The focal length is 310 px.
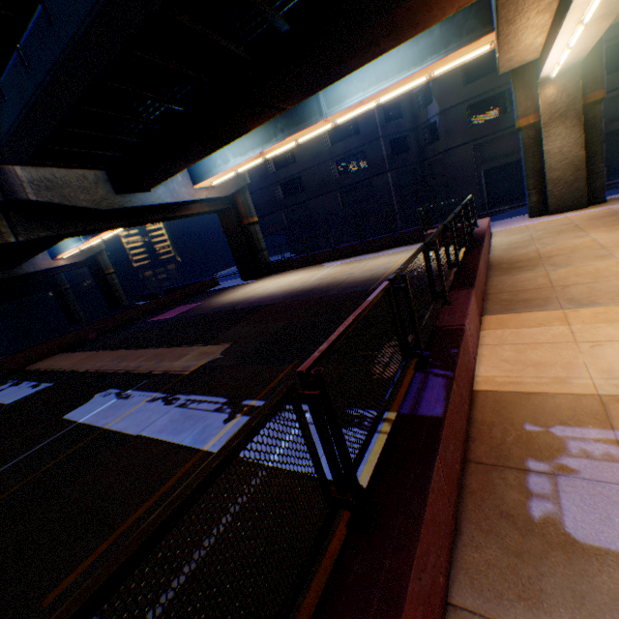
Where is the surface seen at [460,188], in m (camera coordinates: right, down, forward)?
(13.16, -10.55, 26.91)

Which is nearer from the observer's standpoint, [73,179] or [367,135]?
[73,179]

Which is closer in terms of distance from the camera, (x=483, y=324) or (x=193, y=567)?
(x=193, y=567)

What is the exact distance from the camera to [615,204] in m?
14.0

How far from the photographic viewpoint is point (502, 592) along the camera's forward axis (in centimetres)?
247

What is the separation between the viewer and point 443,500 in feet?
9.11

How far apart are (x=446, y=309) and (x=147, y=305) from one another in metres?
25.0

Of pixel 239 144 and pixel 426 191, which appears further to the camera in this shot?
pixel 426 191

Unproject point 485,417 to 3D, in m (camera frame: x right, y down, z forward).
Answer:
(2.42, 1.49, 4.27)

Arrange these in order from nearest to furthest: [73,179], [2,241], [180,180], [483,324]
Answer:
[483,324] < [2,241] < [73,179] < [180,180]

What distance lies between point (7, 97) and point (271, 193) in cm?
2570

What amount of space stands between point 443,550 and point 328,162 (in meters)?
33.7

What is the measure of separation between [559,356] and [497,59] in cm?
1239

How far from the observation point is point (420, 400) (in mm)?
3488

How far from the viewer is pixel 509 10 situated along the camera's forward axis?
8.08m

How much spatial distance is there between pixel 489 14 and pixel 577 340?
41.8ft

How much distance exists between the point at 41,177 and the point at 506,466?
1954cm

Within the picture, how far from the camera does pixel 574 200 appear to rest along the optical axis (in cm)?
1517

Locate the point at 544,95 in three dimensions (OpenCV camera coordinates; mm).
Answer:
(10858, -9918, 14328)

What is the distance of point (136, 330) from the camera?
19.7 m

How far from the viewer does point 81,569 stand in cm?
384

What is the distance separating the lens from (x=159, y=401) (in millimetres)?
8000

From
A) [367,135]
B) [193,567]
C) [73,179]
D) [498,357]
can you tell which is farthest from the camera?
[367,135]
